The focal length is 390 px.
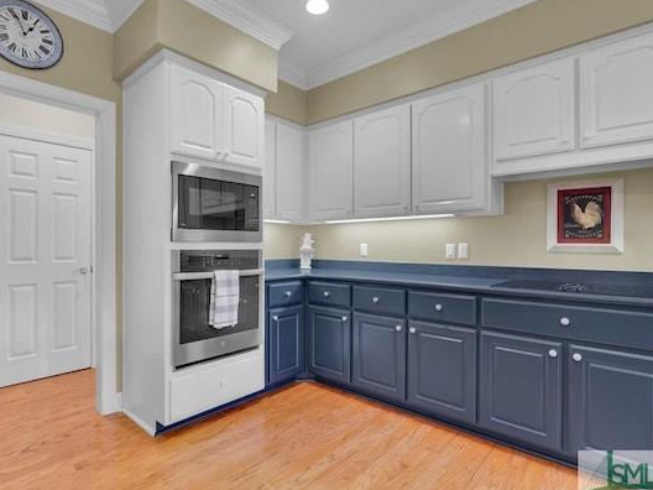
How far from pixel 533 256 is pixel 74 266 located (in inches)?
149

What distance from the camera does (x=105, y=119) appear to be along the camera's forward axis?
8.53ft

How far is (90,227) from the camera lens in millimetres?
3532

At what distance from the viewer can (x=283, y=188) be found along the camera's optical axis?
11.5 feet

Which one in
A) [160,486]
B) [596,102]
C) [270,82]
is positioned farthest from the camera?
[270,82]

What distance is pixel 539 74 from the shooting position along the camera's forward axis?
245cm

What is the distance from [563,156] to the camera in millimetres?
2375

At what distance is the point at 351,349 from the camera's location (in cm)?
295

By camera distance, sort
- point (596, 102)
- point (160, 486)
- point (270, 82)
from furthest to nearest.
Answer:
point (270, 82)
point (596, 102)
point (160, 486)

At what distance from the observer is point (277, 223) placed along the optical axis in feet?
12.2

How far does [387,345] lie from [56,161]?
321 cm

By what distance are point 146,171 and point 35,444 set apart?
174 centimetres

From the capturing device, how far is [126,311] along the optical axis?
2617 millimetres

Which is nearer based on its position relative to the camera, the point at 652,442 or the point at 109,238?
the point at 652,442

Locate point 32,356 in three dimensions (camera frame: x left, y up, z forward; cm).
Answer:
(249, -95, 318)

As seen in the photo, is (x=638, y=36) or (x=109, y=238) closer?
(x=638, y=36)

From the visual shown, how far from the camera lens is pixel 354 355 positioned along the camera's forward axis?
9.64 feet

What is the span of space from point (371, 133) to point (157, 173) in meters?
1.75

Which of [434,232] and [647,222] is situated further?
[434,232]

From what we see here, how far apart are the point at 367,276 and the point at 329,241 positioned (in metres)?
0.90

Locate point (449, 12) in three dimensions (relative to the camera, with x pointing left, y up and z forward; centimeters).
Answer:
(-86, 163, 275)

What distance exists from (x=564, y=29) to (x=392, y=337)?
2176mm

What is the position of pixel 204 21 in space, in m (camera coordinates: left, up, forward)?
(0.78, 1.42, 2.42)
